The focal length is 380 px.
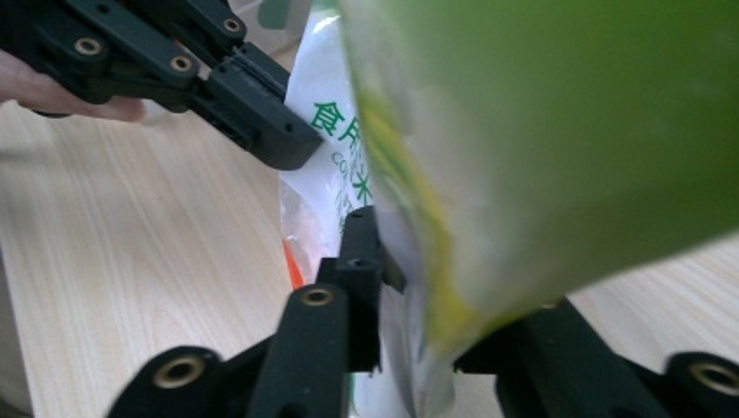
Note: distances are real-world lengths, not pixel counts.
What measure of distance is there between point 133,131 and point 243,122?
0.208 meters

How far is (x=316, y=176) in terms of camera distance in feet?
0.465

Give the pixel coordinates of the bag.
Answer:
(541, 131)

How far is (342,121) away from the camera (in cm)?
12.1

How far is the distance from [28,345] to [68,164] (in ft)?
0.430

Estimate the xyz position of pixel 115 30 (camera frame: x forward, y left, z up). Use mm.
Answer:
(116, 78, 55)

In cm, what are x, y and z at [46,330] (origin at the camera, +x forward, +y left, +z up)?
(21.0, 18.1, -6.8)

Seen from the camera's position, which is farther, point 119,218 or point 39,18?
point 119,218

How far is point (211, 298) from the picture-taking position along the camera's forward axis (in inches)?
8.35

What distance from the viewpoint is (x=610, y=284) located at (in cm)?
19.5

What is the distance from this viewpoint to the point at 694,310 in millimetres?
185

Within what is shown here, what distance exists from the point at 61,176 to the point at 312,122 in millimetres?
246

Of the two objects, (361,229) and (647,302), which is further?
(647,302)

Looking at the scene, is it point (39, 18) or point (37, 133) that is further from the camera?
point (37, 133)

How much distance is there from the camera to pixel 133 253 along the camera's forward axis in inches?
9.12

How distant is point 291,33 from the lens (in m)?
0.309

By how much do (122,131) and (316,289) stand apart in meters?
0.289

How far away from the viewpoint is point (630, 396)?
4.9 cm
